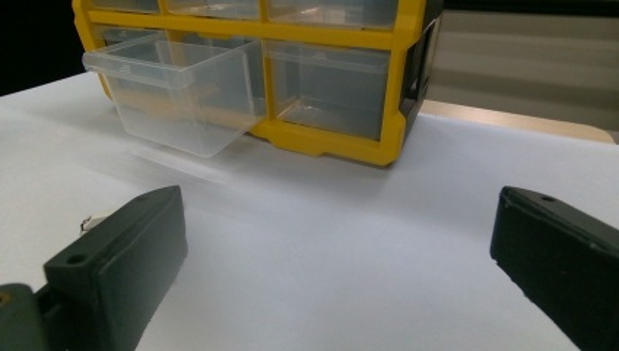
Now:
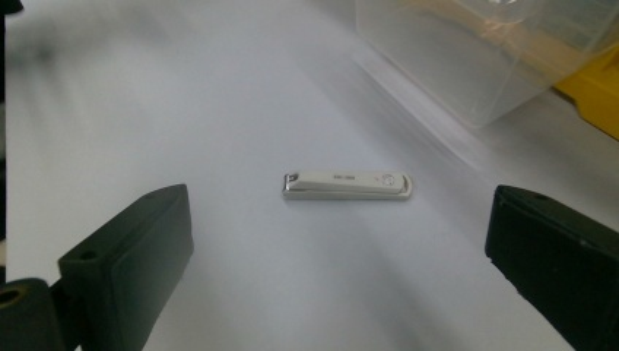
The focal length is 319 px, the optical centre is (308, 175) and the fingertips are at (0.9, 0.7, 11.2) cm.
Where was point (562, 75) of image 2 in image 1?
[248, 125]
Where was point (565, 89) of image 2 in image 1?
[259, 134]
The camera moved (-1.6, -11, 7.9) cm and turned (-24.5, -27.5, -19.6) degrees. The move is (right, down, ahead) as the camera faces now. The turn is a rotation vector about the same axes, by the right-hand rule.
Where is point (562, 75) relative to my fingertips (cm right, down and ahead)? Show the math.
Match in image 1: (248, 125)
Lens distortion: small
Corrected for the turn = (248, 125) rotated by (24.5, 27.5, 19.6) degrees = (462, -34)
Parallax in y = -34 - 75 = -109 px
Pixels from centre = -34 - 175 = -209 px
Depth = (focal length × move down - pixels from centre × move ahead) / parallax = (319 × (-11) - (-209) × 7.9) / (-109) = (-3509 - (-1651.1)) / (-109) = -1857.9 / (-109) = 17.0 cm
Right of the camera ≈ 13.7 cm
Down from the camera ≈ -5.4 cm
From the fingertips = (right, down, depth) - fingertips = (13.7, -5.4, 17.0) - (0.9, 0.7, 11.2) = (12.8, -6.1, 5.8) cm
Between the fingers? no
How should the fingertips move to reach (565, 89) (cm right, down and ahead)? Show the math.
Match in image 1: (259, 134)
Lens distortion: small
Corrected for the turn = (259, 134) rotated by (24.5, 27.5, 19.6) degrees = (471, -19)
Parallax in y = -19 - 89 = -108 px
Pixels from centre = -19 - 175 = -194 px
Depth = (focal length × move down - pixels from centre × move ahead) / parallax = (319 × (-11) - (-194) × 7.9) / (-108) = (-3509 - (-1532.6)) / (-108) = -1976.4 / (-108) = 18.3 cm
Right of the camera ≈ 14.9 cm
Down from the camera ≈ -4.9 cm
From the fingertips = (right, down, depth) - fingertips = (14.9, -4.9, 18.3) - (0.9, 0.7, 11.2) = (14.0, -5.6, 7.1) cm
Between the fingers? no
